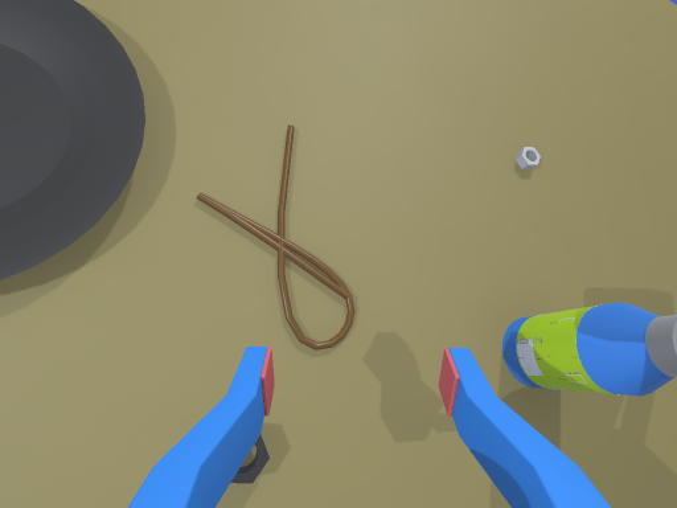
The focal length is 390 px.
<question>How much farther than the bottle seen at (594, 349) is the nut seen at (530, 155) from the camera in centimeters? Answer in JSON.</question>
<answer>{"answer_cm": 12.3}</answer>
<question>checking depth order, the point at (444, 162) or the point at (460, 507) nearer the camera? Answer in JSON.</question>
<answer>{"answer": "point at (460, 507)"}</answer>
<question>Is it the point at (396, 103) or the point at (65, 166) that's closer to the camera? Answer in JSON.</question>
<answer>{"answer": "point at (65, 166)"}</answer>
